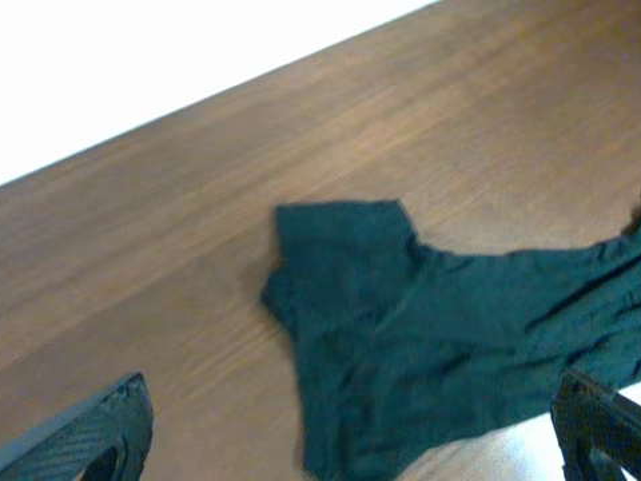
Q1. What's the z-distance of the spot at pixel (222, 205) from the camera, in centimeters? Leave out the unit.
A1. 42.0

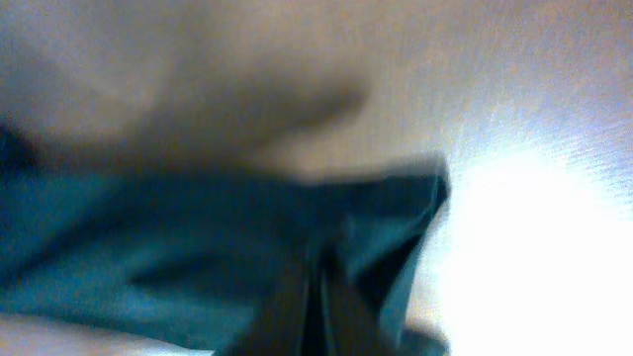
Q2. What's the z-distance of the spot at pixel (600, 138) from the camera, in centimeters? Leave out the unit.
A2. 18.4

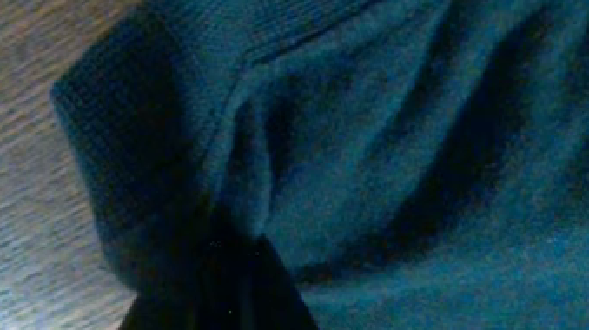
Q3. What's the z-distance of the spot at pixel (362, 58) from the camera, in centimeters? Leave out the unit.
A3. 8.8

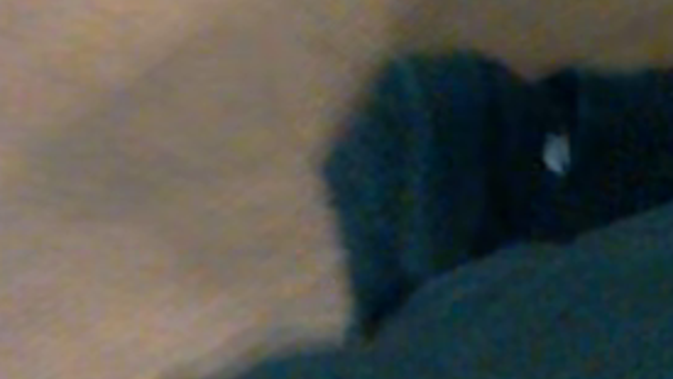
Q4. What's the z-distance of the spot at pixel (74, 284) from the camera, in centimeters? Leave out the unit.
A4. 28.1

